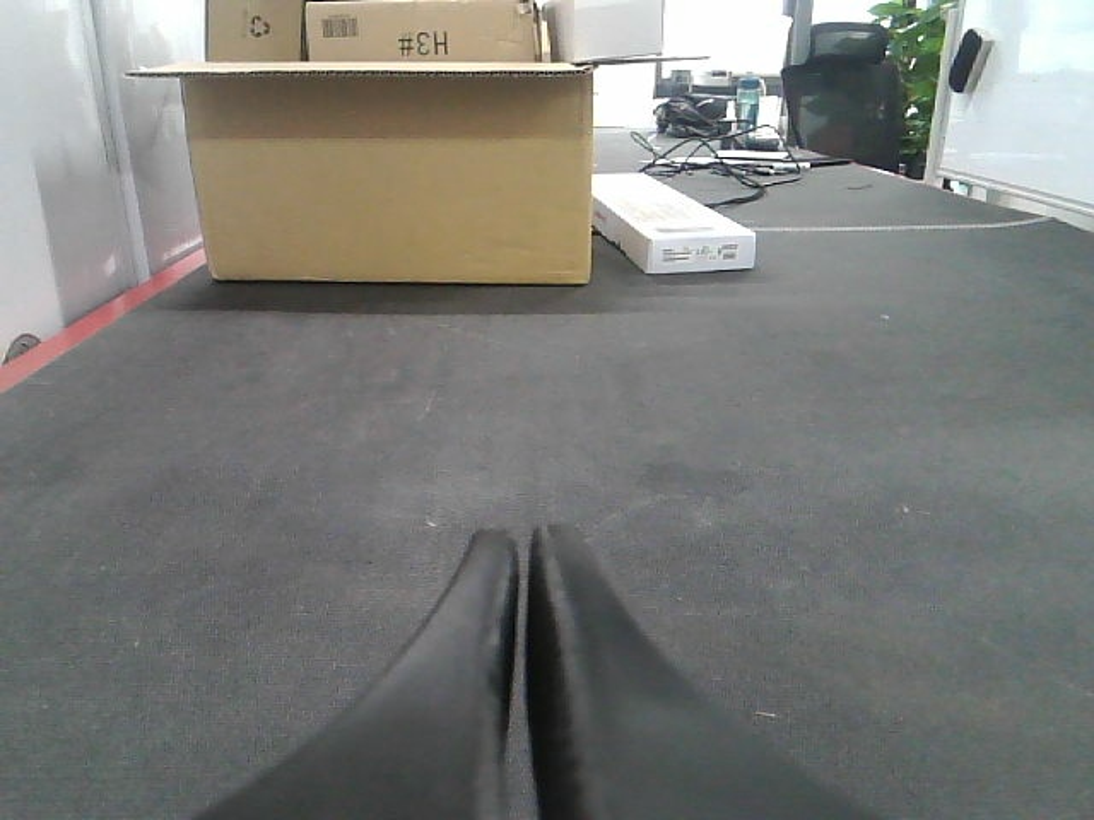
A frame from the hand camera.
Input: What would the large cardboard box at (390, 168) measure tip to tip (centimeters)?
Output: 43.6 centimeters
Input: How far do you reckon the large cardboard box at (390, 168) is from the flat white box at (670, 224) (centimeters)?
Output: 37.4 centimeters
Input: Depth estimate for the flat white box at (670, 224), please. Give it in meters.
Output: 1.088 meters
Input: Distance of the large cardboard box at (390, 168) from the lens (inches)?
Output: 36.4 inches
